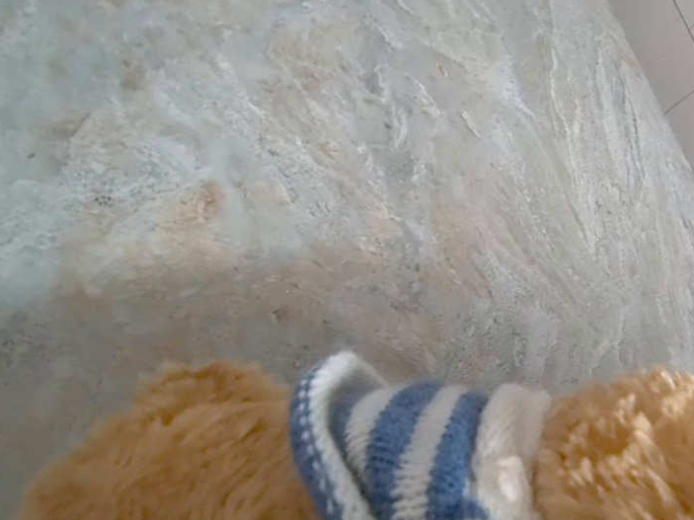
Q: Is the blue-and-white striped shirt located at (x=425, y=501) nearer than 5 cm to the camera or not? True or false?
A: False
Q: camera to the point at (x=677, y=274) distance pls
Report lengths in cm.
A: 55.1 cm
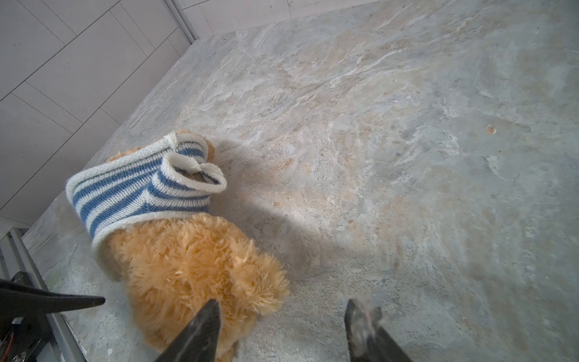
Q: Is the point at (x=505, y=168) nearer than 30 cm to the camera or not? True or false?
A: True
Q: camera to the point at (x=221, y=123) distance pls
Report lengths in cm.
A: 39.5 cm
